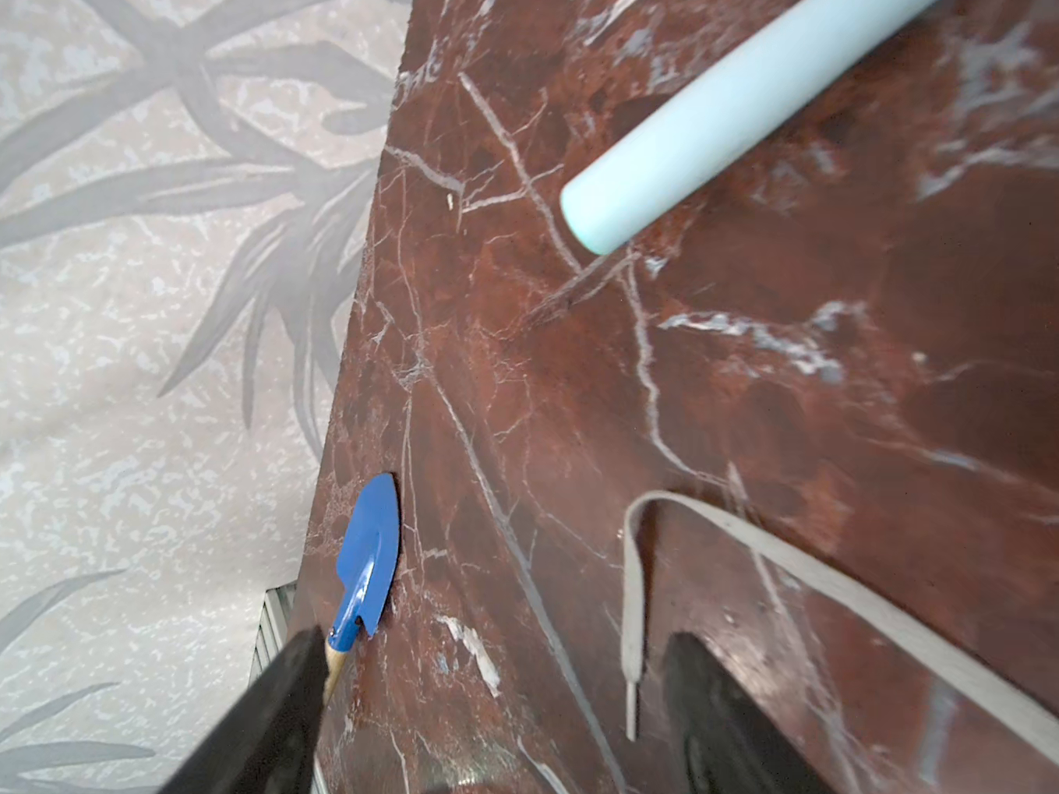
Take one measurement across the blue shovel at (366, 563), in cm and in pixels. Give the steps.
Physical size: about 15.1 cm
Endpoints: (331, 695), (390, 475)
Size in the image = sqrt((390 - 331)^2 + (695 - 475)^2) = 228 px
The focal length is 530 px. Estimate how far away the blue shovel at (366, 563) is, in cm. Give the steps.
Distance from the camera = focal length * physical size / size in the image = 530 * 15.1 / 228 = 35.1 cm
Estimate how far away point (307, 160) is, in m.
0.393
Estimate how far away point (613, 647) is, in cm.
19.0
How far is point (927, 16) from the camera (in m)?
0.123
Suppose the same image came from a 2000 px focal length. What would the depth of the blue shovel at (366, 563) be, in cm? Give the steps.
Distance from the camera = focal length * physical size / size in the image = 2000 * 15.1 / 228 = 132.5 cm
